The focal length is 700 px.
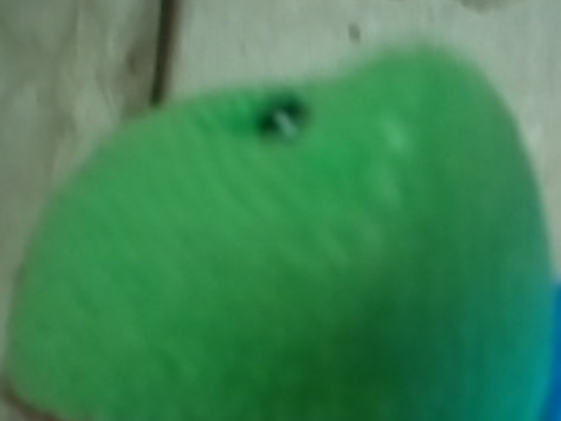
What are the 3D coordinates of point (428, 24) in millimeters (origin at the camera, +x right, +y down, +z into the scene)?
(15, -19, 71)

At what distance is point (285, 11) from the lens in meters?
0.075

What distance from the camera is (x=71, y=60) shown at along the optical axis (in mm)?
76

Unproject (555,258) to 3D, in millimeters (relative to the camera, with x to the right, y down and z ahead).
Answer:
(26, 4, 64)

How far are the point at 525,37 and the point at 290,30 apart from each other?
2.4cm

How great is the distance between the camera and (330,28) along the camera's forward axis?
73mm

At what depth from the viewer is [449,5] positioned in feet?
0.234

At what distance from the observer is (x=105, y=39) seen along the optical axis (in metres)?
0.075

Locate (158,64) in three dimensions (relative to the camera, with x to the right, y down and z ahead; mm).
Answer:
(-13, -15, 76)

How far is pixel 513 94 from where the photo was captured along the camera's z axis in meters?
0.068

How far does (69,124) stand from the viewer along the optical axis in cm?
7.4

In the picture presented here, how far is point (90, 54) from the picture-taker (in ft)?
0.246

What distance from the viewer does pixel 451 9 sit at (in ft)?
0.233
